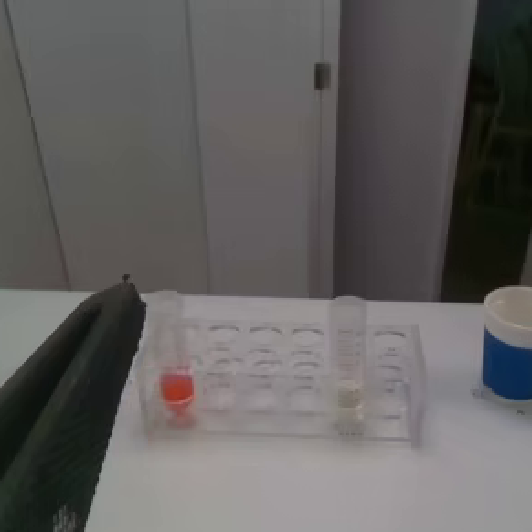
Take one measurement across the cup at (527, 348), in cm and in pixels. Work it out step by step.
Physical size ≈ 10.3 cm
Edges: (525, 400), (531, 288)
Size in the image = √((531 - 525)² + (400 - 288)²) = 112 px
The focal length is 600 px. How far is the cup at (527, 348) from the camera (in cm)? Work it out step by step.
Distance = focal length · physical size / size in the image = 600 · 10.3 / 112 = 55.2 cm
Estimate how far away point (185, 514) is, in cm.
44.4
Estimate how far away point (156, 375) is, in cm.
49.8
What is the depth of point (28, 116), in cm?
139.3
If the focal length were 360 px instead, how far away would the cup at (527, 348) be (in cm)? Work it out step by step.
Distance = focal length · physical size / size in the image = 360 · 10.3 / 112 = 33.1 cm
